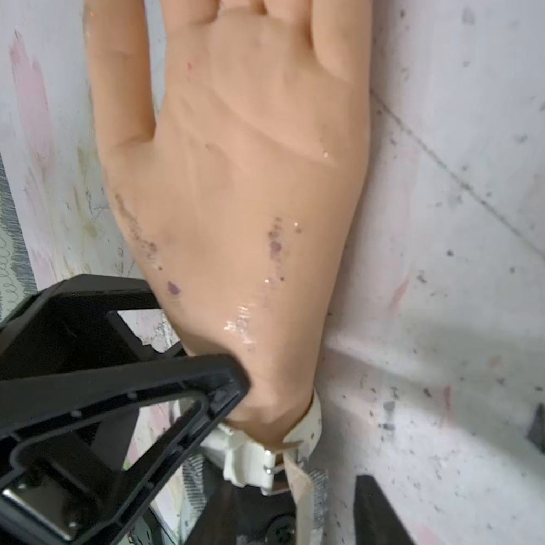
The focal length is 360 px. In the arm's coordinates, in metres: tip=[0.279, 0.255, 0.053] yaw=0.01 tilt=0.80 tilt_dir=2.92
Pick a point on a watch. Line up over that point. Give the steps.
Watch: pixel (254, 464)
Where the gripper would land: (383, 423)
Offset right in the picture ≈ -0.031 m
Offset up in the picture ≈ -0.017 m
Picture right, in the arm's axes = (cos(yaw), sin(yaw)) = (cos(0.01), sin(0.01)) = (1.000, 0.010)
Picture up, in the arm's axes = (-sin(yaw), cos(yaw)) = (-0.010, 1.000)
Move = offset right × picture right + offset up × picture up = -0.031 × (1.000, 0.010) + (-0.017) × (-0.010, 1.000) = (-0.031, -0.017) m
New position = tip + move = (0.279, 0.255) + (-0.031, -0.017) = (0.248, 0.238) m
Distance to move = √((-0.031)² + (-0.017)²) = 0.035 m
Lined up before the move (within 0.02 m)? 0.035 ≥ 0.02, so no
